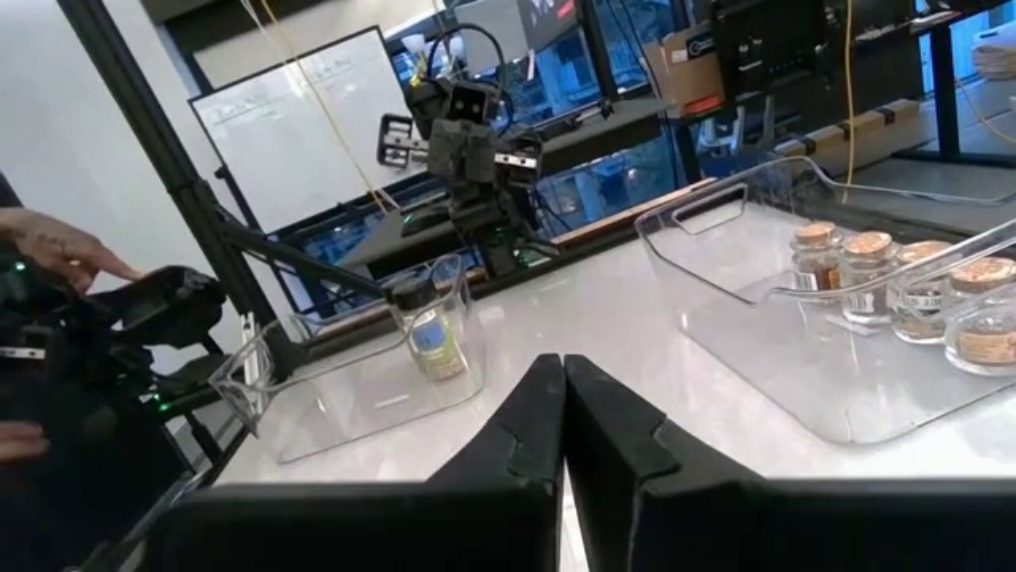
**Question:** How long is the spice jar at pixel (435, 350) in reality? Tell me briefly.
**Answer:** 0.115 m, roughly.

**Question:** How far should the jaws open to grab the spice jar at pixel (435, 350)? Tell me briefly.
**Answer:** 0.046 m or so.

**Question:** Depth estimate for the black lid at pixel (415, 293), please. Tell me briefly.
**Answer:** Approximately 0.534 m.

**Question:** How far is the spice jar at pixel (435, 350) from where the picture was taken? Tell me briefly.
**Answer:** Somewhere near 0.542 m.

